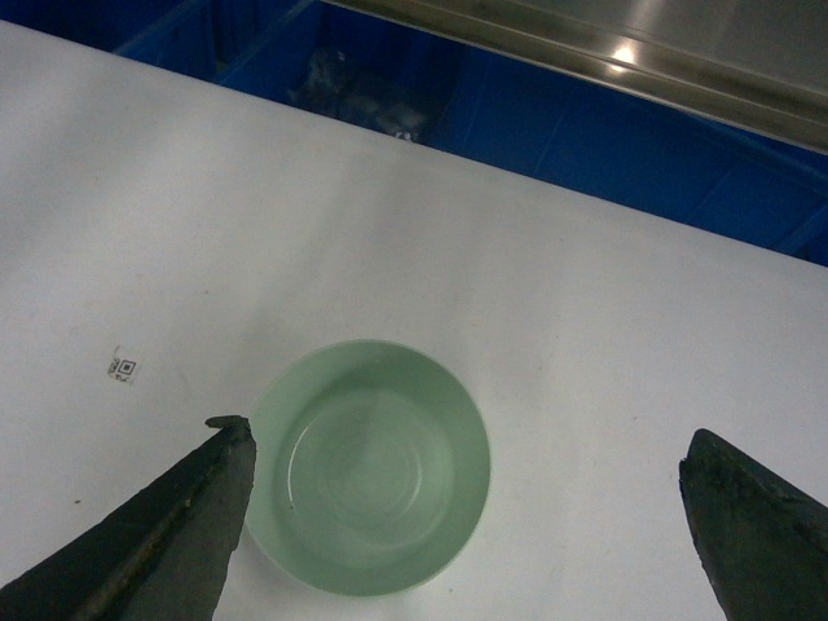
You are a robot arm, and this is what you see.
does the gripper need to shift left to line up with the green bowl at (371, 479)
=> Yes.
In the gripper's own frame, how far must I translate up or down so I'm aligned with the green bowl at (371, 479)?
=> Down: 14.3 centimeters.
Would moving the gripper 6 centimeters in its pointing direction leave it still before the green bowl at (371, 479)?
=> Yes.
